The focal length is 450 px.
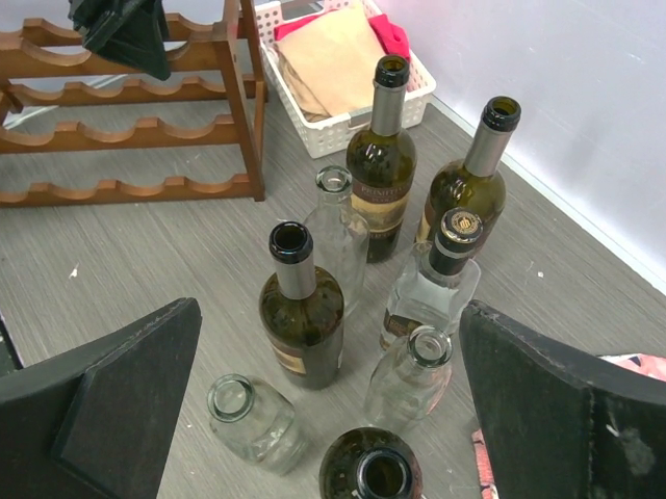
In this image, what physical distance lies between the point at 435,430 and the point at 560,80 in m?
0.470

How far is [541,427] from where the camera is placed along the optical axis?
0.091 meters

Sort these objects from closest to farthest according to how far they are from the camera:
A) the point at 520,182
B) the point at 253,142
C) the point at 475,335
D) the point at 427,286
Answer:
the point at 475,335 < the point at 427,286 < the point at 253,142 < the point at 520,182

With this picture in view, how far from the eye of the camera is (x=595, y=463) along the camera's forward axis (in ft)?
0.237

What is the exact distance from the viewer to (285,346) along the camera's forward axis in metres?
0.380

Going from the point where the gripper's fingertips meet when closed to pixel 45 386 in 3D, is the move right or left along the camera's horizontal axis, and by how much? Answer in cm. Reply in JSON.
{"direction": "left", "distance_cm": 4.7}

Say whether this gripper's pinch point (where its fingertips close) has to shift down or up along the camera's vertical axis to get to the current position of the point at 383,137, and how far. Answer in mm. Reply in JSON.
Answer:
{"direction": "up", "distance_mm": 127}

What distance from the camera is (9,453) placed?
0.208 ft

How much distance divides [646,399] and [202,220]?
0.629 meters

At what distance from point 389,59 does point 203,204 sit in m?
0.380

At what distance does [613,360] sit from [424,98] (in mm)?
437

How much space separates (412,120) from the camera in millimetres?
718

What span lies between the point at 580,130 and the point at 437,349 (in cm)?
46.4

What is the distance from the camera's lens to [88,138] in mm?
540

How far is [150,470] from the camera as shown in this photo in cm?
11.2

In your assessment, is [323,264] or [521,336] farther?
[323,264]

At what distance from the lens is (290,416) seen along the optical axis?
343 mm

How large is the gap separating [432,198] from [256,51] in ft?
1.332

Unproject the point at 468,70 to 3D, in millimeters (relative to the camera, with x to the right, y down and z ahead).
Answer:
(212, -280, 703)

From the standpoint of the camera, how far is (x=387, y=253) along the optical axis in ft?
1.952

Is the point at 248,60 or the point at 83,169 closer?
the point at 83,169

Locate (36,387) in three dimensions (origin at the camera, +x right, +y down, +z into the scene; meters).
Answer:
(-0.050, 0.023, 0.075)

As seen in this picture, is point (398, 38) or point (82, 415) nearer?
point (82, 415)

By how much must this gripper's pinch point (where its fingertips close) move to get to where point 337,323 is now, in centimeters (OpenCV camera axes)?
(0.6, 4.3, 23.2)

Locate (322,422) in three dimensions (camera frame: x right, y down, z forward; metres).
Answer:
(-0.012, 0.198, 0.510)

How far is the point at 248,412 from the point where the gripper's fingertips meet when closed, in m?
0.159

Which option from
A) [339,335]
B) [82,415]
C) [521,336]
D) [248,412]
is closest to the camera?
[82,415]
